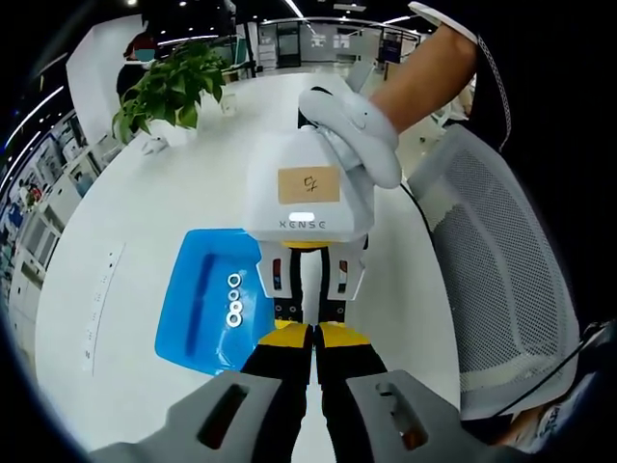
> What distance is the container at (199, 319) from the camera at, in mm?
211 mm
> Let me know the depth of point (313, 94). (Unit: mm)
76 mm
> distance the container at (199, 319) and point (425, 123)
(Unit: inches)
130.8 in
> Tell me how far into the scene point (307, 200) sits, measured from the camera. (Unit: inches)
3.1 in
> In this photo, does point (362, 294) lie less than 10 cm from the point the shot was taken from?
no
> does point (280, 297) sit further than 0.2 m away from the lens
no
